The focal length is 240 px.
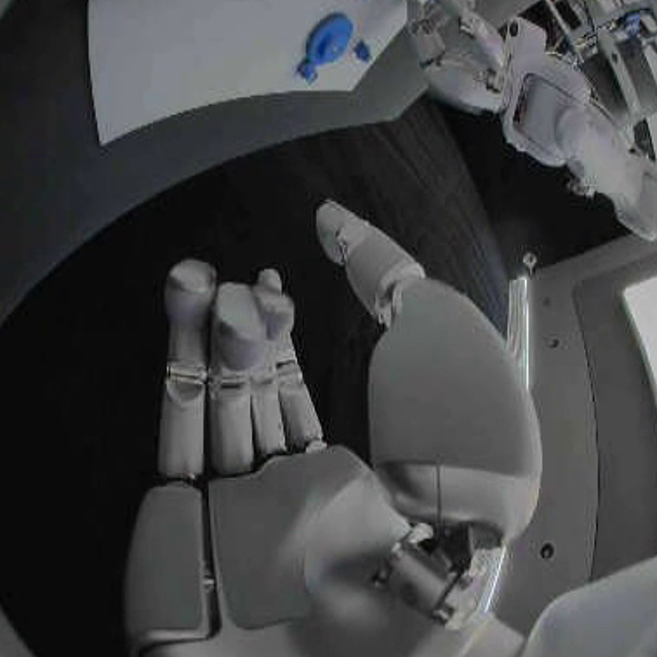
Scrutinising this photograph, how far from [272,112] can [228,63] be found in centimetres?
13.3

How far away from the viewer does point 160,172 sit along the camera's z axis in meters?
0.208

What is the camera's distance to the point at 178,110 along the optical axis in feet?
0.501

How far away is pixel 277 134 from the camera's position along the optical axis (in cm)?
33.5

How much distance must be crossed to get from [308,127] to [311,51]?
21.1 centimetres

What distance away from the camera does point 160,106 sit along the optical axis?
0.441 ft

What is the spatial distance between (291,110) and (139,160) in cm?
22.8

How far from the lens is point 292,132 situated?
0.364 meters

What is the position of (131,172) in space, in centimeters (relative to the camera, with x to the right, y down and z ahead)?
(-20.4, -12.6, 16.9)

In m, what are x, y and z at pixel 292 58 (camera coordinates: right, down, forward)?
(-0.040, -0.240, 0.192)

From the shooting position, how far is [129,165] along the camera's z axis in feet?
0.529

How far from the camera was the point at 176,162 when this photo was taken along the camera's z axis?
0.711ft

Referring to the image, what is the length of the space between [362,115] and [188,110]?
0.473 metres

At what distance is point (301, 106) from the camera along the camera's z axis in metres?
0.305

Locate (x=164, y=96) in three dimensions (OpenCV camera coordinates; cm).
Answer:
(-13.8, -15.4, 12.9)

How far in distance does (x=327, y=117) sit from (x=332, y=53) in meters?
0.221

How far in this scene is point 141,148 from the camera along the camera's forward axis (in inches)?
6.22
